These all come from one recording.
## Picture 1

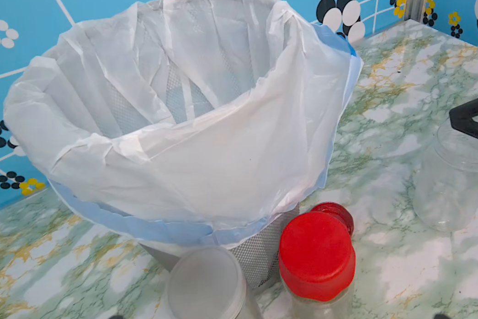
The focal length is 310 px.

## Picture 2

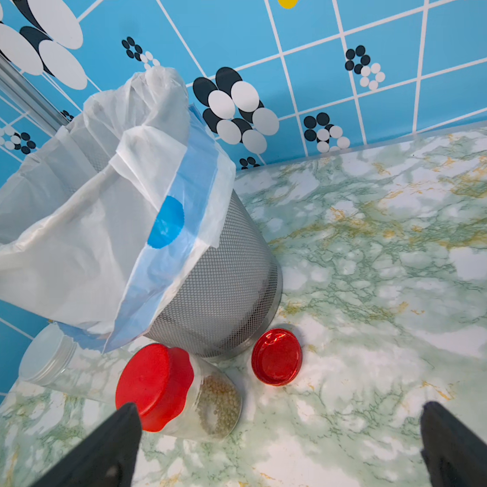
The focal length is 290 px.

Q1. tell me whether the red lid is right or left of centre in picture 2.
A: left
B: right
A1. A

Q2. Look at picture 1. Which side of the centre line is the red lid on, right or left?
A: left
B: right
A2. B

